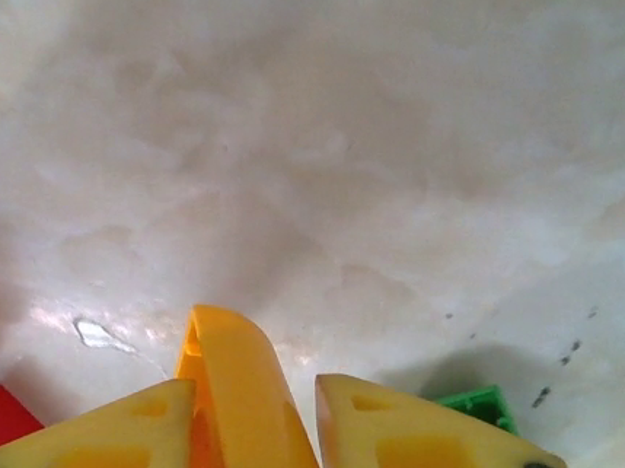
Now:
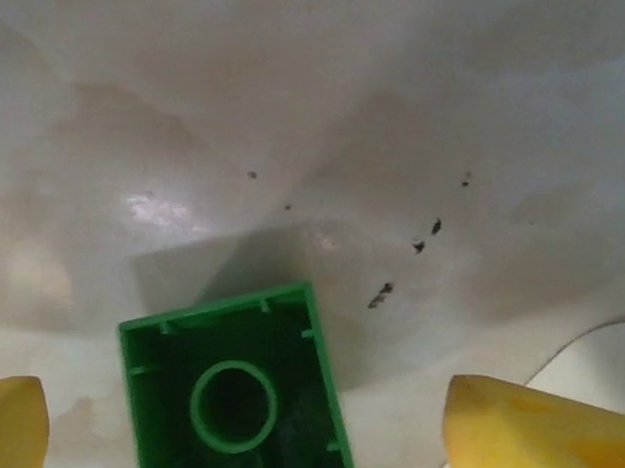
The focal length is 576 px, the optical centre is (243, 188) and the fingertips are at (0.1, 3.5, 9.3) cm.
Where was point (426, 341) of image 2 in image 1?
[579, 433]
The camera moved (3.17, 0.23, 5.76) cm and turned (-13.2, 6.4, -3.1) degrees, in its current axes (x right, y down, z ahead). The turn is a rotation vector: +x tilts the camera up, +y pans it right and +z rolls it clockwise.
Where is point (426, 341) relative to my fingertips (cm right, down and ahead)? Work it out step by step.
Same point in image 1: (579, 433)
Lens distortion: too large to triangulate
Estimated depth ≈ 10.7 cm
Right of the camera = (x - centre x) · depth / focal length = (426 - 243) · 10.7 / 576 = 3.4 cm
Down from the camera = (y - centre y) · depth / focal length = (341 - 188) · 10.7 / 576 = 2.8 cm
Offset = (right, down, depth) - fingertips = (3.4, 2.8, 10.7) - (0.1, 3.5, 9.3) = (3.3, -0.7, 1.4) cm
Between the fingers? no
